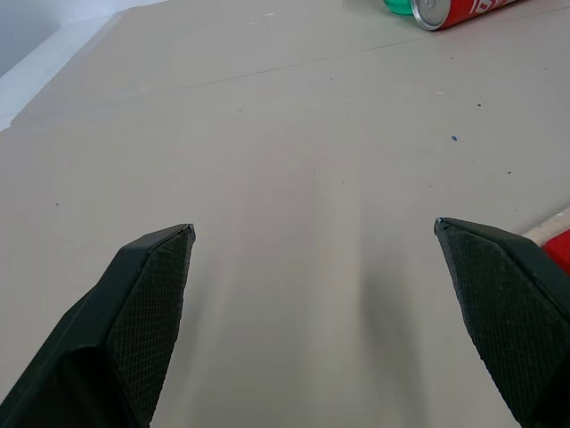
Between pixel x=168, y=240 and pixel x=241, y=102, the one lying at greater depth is pixel x=241, y=102.
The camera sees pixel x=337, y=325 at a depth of fourteen centimetres.
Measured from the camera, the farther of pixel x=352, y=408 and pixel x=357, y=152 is pixel x=357, y=152.
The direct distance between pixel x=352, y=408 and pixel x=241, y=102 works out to twenty-five centimetres.
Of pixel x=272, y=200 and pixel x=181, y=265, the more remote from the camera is pixel x=272, y=200.
